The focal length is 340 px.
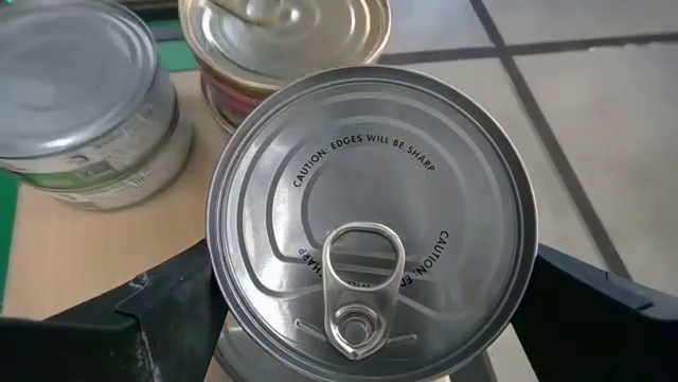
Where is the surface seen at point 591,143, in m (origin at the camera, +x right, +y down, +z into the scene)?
(0.917, -0.175, 1.234)

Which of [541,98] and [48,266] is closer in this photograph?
[48,266]

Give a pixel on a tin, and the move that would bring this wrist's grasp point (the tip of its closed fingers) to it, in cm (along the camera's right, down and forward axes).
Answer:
(371, 229), offset (-0.2, -0.8, -1.6)

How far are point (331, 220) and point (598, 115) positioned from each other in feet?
5.18

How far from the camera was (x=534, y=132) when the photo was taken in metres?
1.23

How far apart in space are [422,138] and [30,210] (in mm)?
204

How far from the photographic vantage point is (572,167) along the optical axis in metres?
1.19

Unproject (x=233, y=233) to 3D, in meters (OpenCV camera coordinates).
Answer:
(-0.028, 0.011, 0.091)

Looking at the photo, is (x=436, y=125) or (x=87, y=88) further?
(x=87, y=88)

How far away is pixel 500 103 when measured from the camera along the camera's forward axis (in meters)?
1.26

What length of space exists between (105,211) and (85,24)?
0.303ft

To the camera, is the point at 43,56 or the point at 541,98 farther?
the point at 541,98

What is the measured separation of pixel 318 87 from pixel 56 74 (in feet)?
0.44

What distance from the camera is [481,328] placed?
8.8cm

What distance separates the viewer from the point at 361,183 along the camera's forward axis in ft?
0.33

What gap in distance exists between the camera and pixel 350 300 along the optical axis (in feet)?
0.29

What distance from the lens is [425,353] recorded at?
0.09 meters

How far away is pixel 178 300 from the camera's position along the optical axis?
70 millimetres
